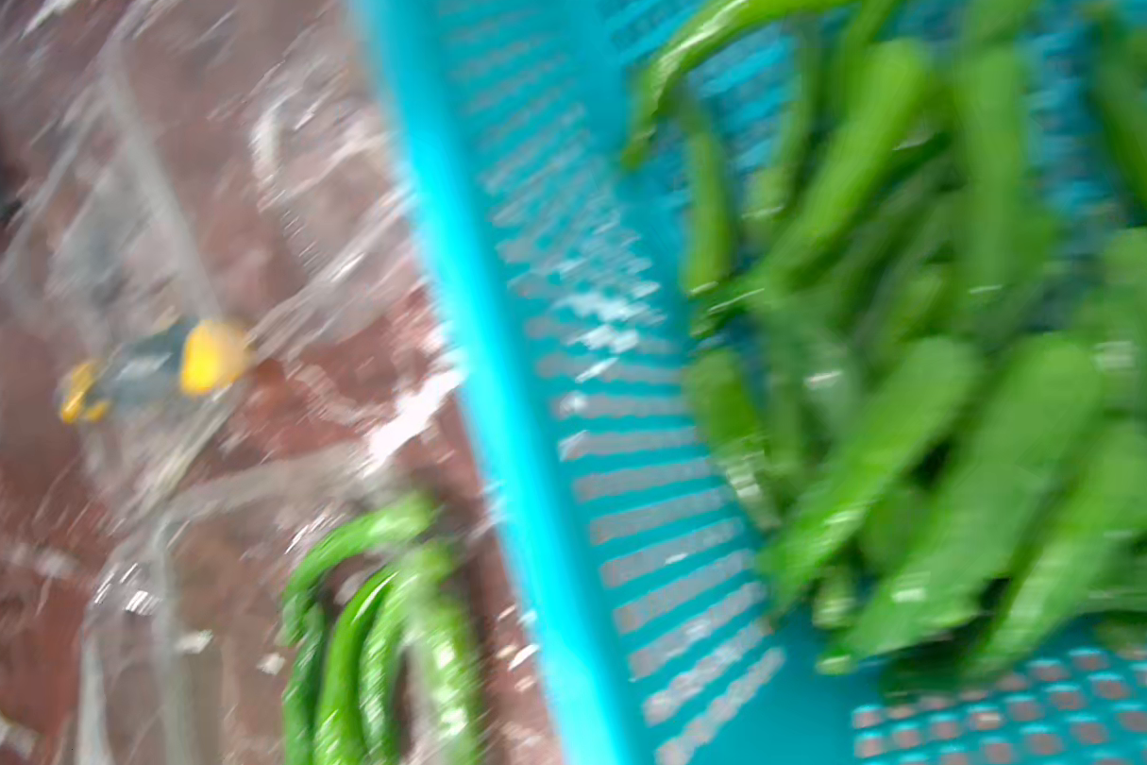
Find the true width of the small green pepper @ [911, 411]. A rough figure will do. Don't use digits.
two centimetres
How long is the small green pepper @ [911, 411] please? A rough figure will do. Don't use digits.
nine centimetres
